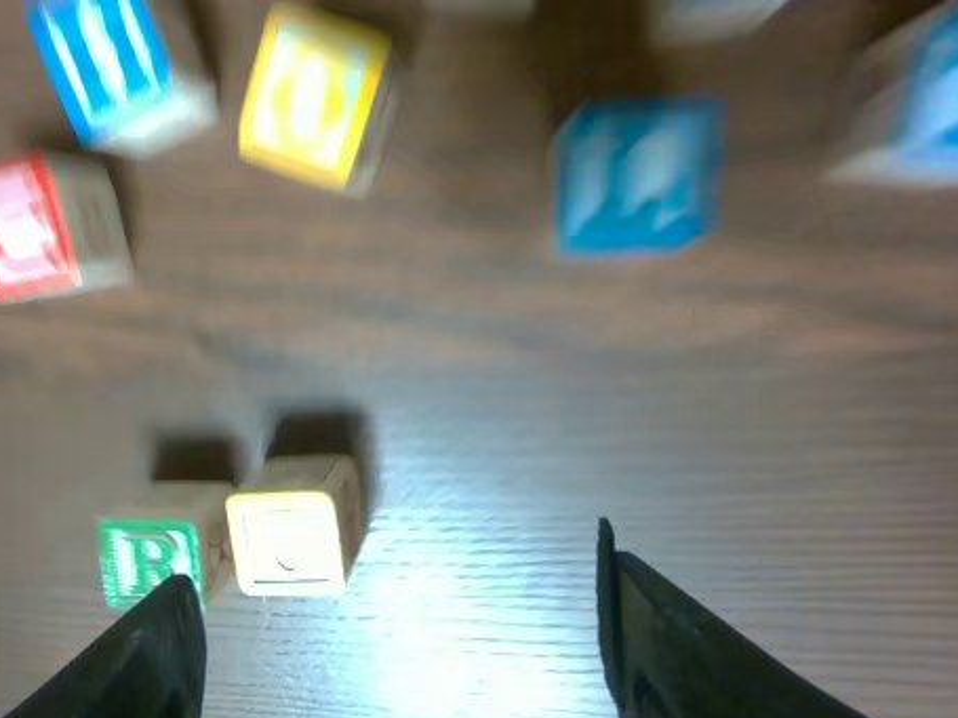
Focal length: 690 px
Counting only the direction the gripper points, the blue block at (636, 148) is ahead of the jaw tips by three inches.
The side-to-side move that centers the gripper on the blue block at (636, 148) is two inches to the right.
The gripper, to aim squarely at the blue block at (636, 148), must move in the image up.
